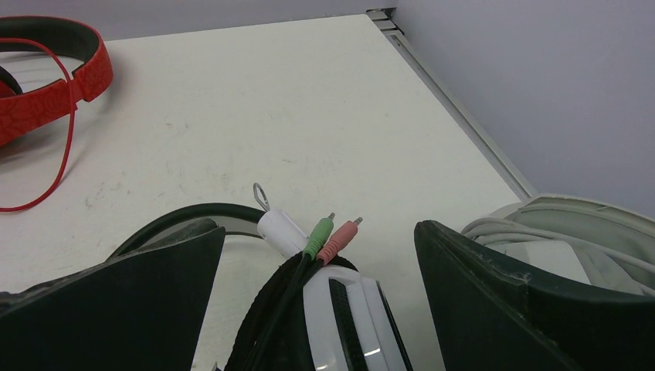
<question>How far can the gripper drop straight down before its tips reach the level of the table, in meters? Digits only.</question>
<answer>0.094</answer>
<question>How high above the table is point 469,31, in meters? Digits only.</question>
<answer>0.042</answer>
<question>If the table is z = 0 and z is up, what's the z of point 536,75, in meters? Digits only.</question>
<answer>0.052</answer>
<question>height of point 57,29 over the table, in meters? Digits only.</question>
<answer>0.035</answer>
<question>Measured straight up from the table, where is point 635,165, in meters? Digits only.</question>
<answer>0.050</answer>
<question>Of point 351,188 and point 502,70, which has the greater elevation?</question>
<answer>point 502,70</answer>
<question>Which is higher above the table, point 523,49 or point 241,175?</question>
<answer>point 523,49</answer>
